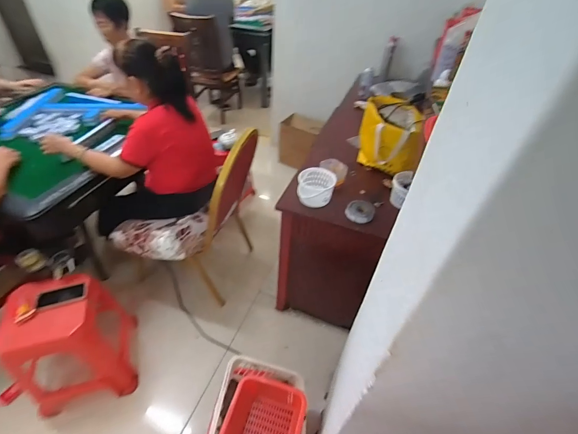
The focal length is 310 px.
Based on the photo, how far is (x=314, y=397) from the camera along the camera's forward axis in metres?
1.449

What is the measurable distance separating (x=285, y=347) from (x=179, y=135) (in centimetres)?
111.0

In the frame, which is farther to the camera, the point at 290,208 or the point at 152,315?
the point at 152,315

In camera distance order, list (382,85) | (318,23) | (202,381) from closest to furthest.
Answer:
(202,381) → (382,85) → (318,23)

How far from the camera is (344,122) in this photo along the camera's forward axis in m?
1.754

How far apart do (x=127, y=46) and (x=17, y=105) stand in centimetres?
101.2

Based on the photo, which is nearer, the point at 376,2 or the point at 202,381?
the point at 202,381

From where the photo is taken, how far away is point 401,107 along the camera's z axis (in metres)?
1.390

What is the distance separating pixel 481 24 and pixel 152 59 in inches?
40.24

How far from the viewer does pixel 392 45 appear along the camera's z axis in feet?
6.890

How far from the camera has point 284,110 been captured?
267.6 cm

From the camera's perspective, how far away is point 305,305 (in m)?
1.667

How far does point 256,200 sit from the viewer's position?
8.108 feet

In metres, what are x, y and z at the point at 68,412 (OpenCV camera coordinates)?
(-0.941, 0.832, 1.285)

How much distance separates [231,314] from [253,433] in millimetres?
694

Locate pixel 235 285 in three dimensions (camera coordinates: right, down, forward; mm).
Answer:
(-310, 396, 1784)

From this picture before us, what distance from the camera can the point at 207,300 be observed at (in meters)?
1.685

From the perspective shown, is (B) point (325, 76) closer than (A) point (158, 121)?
No

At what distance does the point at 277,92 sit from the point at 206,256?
5.169 feet

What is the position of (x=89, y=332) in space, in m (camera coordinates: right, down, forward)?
(-0.779, 0.455, 1.190)

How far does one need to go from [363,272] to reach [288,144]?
175.6 centimetres

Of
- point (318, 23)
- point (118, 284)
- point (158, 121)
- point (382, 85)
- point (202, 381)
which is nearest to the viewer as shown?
point (158, 121)

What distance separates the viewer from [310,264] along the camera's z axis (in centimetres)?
145.2
